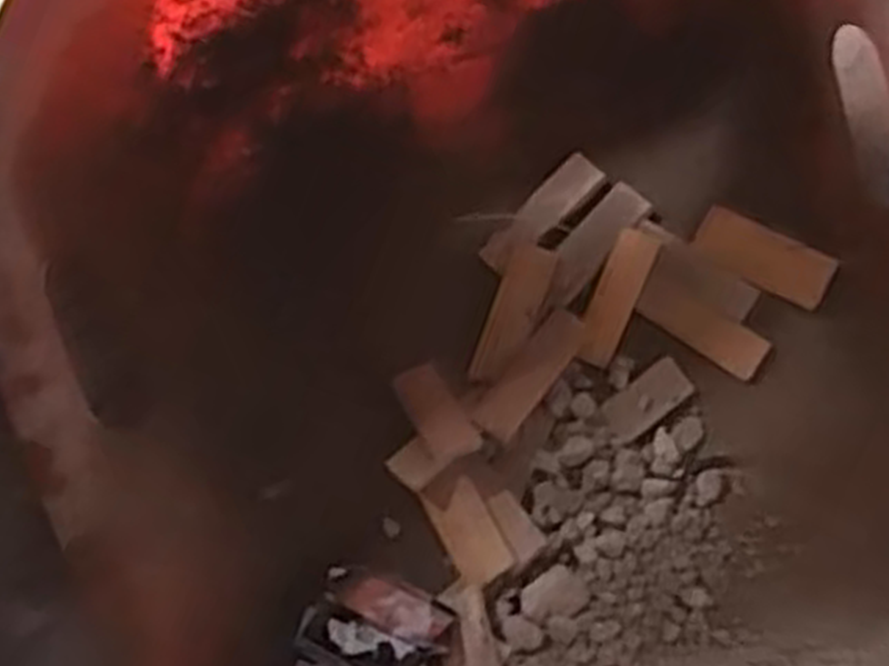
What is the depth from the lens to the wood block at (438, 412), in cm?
52.7
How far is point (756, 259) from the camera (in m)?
0.548
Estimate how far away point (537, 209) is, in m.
0.569
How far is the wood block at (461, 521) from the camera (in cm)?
51.1
